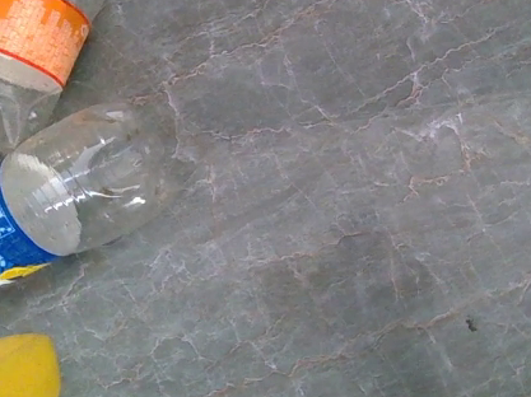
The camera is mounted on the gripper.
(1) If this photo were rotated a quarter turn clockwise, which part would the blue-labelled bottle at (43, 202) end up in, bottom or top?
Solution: top
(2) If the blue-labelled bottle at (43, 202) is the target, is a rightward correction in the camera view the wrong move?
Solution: yes
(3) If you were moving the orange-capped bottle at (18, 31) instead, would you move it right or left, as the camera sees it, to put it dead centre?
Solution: right
